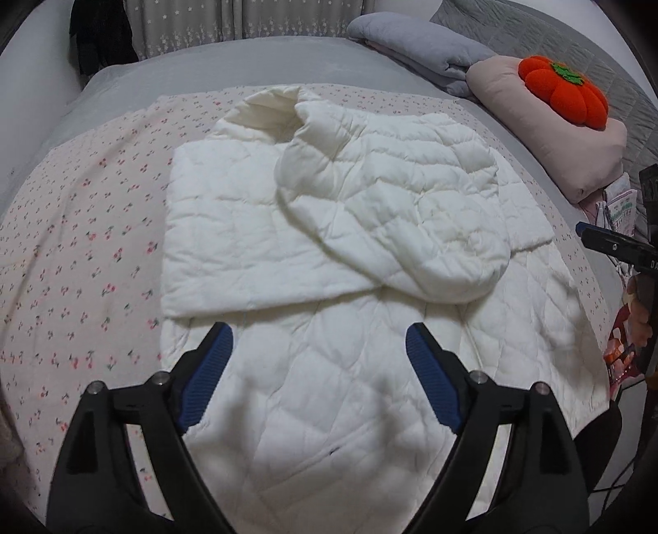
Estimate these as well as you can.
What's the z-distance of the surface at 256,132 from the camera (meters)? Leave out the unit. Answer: 0.286
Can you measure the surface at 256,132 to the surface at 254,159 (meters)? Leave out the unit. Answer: 0.052
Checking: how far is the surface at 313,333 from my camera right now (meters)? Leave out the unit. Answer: 0.182
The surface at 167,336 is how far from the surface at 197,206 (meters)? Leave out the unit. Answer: 0.121
